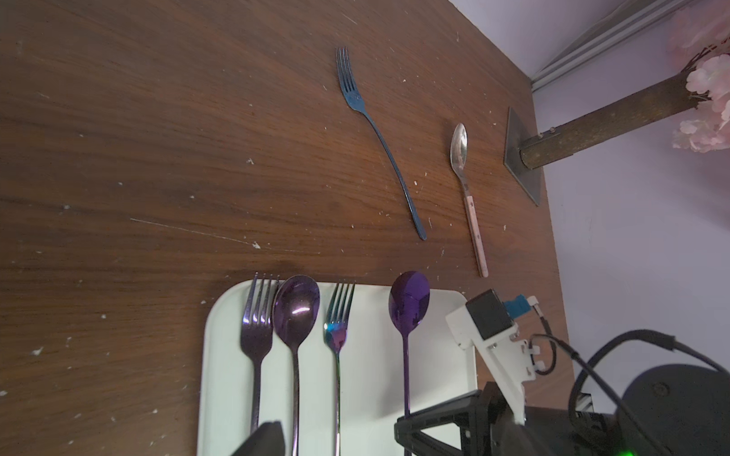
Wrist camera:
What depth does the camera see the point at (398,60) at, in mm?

about 484 millimetres

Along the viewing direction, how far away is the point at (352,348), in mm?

about 300 millimetres

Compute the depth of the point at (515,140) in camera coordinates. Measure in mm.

about 687 millimetres

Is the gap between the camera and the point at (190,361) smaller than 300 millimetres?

yes

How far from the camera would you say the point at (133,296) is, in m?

about 0.21 metres

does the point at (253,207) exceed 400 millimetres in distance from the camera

no

